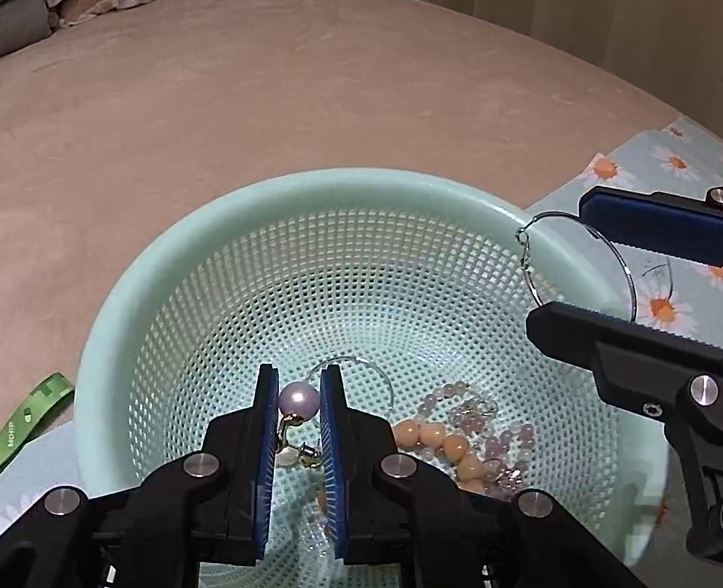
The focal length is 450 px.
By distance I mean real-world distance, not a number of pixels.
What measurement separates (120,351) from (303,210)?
105 mm

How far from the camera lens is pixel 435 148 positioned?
1.208 ft

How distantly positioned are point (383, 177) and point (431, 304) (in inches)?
2.89

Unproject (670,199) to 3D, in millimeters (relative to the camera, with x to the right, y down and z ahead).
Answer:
(98, -27, 114)

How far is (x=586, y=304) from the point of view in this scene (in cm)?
17.9

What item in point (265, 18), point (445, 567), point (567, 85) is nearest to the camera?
point (445, 567)

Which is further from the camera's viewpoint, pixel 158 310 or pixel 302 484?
pixel 302 484

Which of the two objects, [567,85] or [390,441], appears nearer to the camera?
[390,441]

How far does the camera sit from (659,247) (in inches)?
4.71

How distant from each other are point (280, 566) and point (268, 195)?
0.519 feet

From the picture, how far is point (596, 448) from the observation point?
0.512ft

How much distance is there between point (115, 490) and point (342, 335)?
0.489ft

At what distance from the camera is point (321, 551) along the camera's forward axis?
162 millimetres

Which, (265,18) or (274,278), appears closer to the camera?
(274,278)

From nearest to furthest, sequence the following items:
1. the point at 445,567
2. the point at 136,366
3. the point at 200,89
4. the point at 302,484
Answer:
the point at 445,567 < the point at 136,366 < the point at 302,484 < the point at 200,89

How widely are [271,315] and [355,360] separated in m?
0.05

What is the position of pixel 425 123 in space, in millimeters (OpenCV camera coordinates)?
(63, -157, 397)

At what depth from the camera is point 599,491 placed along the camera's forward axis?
0.14 meters

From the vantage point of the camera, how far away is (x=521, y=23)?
117.7cm

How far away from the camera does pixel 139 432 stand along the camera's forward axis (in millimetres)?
136

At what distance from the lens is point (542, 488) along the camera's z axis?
0.18 m

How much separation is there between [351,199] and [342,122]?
0.709 feet

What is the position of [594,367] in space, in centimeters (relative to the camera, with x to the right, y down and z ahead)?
(5.8, 1.8, 9.9)
